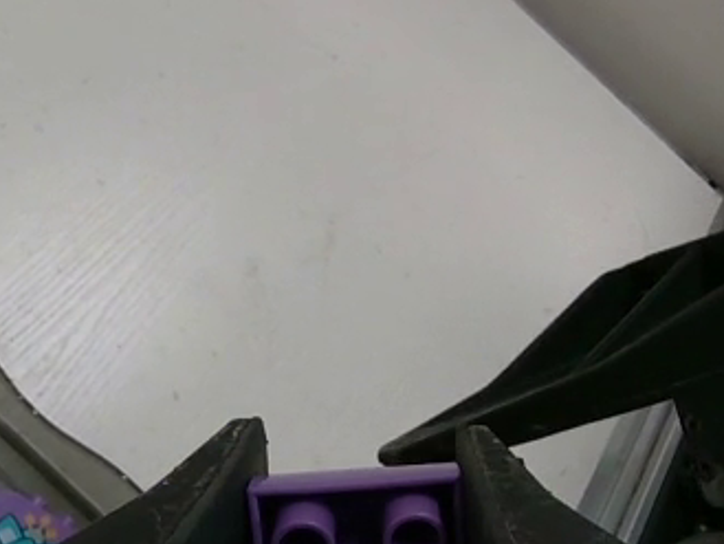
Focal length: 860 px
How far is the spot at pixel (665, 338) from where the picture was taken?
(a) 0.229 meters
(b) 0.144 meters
b

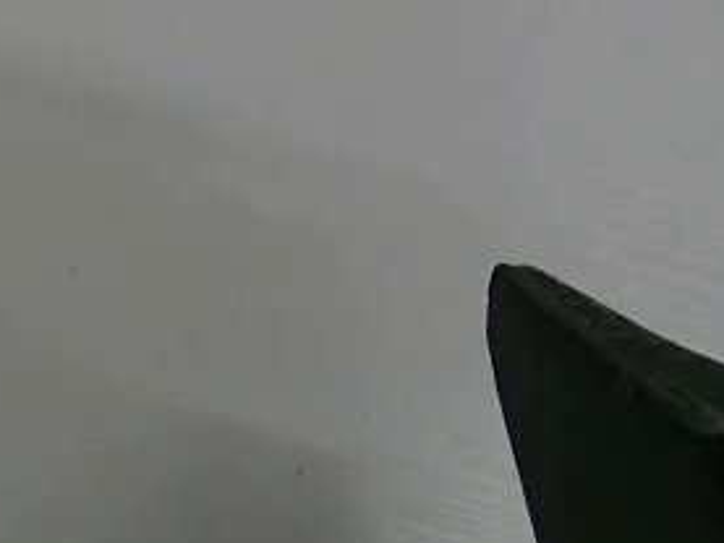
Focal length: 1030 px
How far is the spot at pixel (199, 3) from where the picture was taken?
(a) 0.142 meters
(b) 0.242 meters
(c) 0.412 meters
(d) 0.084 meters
b

